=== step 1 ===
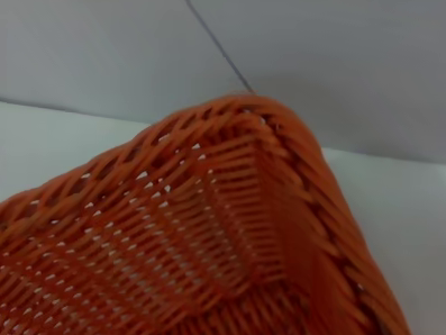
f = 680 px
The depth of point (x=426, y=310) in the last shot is 28.2 centimeters.
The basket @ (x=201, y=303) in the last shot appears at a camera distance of 32.2 centimeters.
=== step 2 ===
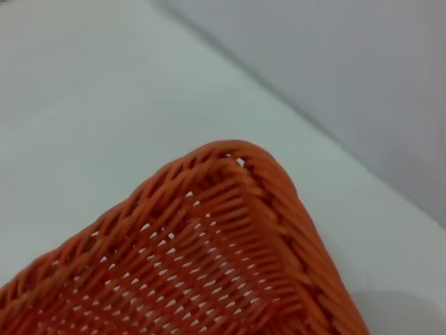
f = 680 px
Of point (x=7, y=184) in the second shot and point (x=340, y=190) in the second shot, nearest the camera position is point (x=340, y=190) in the second shot.
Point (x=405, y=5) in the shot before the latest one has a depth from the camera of 21.8 centimeters.
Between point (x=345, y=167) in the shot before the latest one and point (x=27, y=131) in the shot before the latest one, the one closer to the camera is point (x=345, y=167) in the shot before the latest one.
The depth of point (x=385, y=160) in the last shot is 39.6 centimeters.
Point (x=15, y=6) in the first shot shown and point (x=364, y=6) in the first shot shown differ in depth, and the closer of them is point (x=364, y=6) in the first shot shown.
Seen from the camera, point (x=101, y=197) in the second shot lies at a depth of 46.6 centimeters.
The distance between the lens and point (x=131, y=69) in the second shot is 56.6 centimeters.
